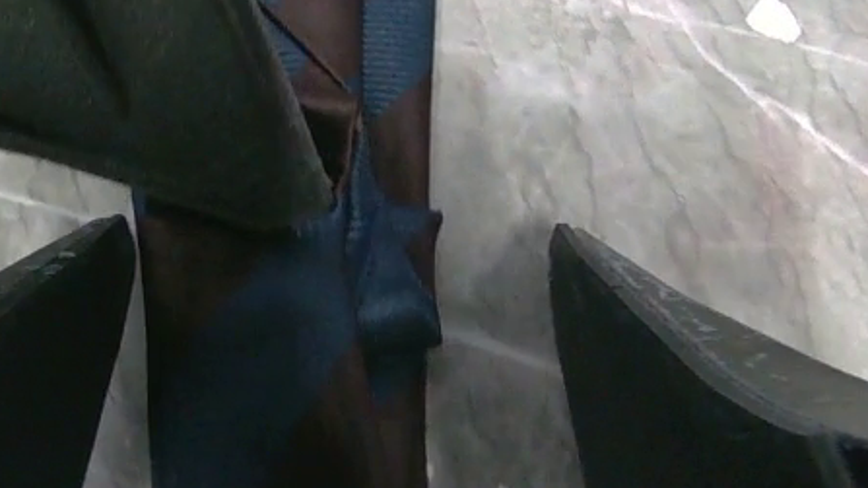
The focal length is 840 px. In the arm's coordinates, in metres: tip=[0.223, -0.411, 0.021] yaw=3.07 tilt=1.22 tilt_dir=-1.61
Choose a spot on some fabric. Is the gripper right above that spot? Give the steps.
Fabric: at (292, 315)
Where the gripper would land: (338, 243)
Offset right in the picture ~ -0.006 m
Offset up in the picture ~ -0.013 m
Picture right, in the arm's axes = (cos(yaw), sin(yaw)) = (cos(3.07), sin(3.07)) = (-0.997, 0.072)
Picture up, in the arm's axes = (-sin(yaw), cos(yaw)) = (-0.072, -0.997)
Move = offset right * picture right + offset up * picture up = -0.006 * (-0.997, 0.072) + (-0.013) * (-0.072, -0.997) = (0.007, 0.013) m
Goal = tip + move = (0.223, -0.411) + (0.007, 0.013) = (0.230, -0.398) m
Distance to move = sqrt(0.007**2 + 0.013**2) = 0.015 m
Lined up (within 0.02 m)? 0.015 < 0.02, so yes
